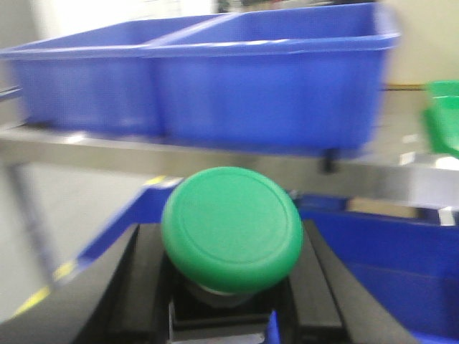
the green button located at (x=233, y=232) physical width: 0.036 m
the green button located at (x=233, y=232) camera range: 0.090 m
